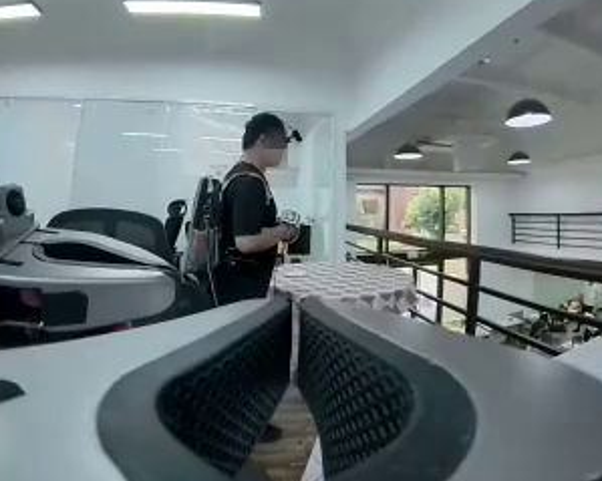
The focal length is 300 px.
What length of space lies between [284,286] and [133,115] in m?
2.79

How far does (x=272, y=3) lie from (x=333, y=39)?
892 millimetres

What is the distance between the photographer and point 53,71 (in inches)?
110.65

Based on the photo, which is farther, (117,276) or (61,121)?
(61,121)

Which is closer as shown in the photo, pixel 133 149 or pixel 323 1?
pixel 323 1

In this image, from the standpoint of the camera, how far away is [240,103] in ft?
10.38

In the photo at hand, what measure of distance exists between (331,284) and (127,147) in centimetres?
286.9

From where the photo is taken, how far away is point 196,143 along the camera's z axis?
324.7 cm

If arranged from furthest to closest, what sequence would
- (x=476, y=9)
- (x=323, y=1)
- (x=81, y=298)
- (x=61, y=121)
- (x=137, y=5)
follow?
(x=61, y=121)
(x=323, y=1)
(x=137, y=5)
(x=476, y=9)
(x=81, y=298)

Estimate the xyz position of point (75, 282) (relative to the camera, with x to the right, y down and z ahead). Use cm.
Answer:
(-11.5, 2.8, 14.1)

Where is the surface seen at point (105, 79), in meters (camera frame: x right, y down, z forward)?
(-2.396, -1.799, 2.925)

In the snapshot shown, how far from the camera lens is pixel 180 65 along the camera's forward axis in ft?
9.85

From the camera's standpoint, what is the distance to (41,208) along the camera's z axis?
3.21m

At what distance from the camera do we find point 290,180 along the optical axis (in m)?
3.72

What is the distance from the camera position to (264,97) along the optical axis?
3178 millimetres

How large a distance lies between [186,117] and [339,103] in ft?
5.93

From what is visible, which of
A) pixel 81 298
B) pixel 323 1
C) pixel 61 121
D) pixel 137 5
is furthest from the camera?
pixel 61 121

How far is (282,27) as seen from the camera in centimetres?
297.0

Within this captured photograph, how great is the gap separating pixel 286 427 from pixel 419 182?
201.58 inches

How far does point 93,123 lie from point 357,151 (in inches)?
172.80

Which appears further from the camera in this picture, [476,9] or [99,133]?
[99,133]

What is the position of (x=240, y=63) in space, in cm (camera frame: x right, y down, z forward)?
(-72.2, -201.9, 307.2)

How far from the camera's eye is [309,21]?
2913mm
